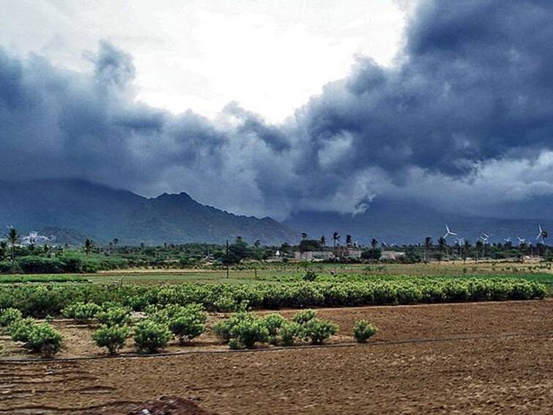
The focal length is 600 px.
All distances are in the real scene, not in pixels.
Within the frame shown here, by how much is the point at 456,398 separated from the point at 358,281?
3129cm

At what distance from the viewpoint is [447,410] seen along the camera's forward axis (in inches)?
392

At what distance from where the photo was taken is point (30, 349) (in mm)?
16844

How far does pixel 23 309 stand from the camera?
25.4 m

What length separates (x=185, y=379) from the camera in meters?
12.8

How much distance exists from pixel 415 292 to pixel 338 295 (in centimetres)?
499

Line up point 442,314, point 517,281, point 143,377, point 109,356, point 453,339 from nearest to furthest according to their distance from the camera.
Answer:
point 143,377
point 109,356
point 453,339
point 442,314
point 517,281

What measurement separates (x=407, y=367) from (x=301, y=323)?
636cm

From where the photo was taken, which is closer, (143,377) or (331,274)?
(143,377)

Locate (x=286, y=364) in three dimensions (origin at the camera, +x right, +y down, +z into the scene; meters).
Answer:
(0.25, 3.78, 14.45)

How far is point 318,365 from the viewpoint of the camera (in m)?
14.2

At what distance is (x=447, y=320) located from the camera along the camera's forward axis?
25.9 m

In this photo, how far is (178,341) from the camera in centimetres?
1900

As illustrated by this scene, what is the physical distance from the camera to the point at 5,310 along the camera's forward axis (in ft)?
71.3

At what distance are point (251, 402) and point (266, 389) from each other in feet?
3.25

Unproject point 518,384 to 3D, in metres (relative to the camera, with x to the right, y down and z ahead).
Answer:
(4.83, 3.52, 11.92)

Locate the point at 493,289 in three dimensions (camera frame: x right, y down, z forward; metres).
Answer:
(13.54, 5.15, 37.38)

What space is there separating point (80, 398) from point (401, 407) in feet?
19.3

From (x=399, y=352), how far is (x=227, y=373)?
5.24 metres

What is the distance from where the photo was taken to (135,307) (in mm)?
27359

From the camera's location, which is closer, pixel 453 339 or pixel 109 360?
pixel 109 360

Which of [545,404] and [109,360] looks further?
[109,360]

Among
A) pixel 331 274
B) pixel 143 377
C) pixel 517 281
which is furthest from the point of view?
pixel 331 274
